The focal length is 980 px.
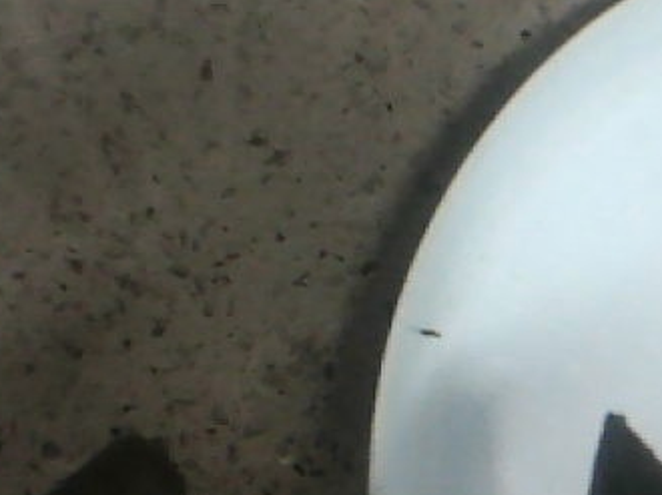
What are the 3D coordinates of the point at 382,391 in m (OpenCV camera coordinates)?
(0.007, 0.021, 0.141)

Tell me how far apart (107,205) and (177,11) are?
3.5 cm

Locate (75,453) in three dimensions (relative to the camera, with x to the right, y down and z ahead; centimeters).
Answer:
(-3.9, 3.2, 15.3)

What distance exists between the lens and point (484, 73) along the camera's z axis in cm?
17.2

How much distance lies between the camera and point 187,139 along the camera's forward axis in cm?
16.5

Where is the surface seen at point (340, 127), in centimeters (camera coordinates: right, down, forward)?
(0.2, -2.0, 16.8)

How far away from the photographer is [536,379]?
15.8 centimetres

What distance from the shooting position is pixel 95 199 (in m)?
0.161

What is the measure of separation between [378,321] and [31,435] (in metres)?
0.057

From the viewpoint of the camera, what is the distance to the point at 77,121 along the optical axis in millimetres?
163

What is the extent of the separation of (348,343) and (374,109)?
41 mm

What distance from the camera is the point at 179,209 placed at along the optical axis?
0.162 metres

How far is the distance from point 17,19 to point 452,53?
0.072m

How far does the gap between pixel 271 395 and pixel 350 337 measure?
16mm

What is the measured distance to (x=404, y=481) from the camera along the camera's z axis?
14.2cm

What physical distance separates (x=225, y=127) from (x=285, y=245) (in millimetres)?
22

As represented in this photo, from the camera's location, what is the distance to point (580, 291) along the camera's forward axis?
0.161m

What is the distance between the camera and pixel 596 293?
0.532ft
